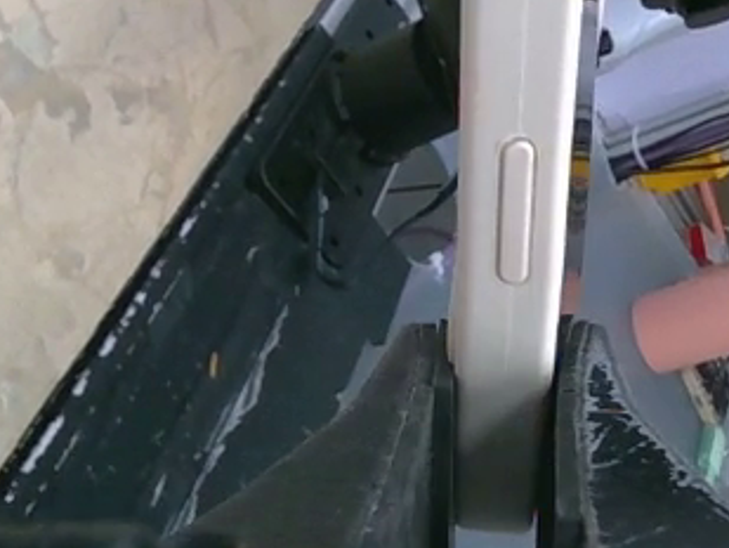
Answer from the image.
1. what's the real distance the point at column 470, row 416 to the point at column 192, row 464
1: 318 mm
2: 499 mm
1
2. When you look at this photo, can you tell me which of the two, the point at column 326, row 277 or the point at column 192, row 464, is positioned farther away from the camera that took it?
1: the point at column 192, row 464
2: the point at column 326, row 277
2
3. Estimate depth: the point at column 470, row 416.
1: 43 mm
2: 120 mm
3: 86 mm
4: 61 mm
2
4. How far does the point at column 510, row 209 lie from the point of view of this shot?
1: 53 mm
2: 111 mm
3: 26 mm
2
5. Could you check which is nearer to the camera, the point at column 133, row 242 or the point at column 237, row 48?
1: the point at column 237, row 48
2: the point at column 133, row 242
2
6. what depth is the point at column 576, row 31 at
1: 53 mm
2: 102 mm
2
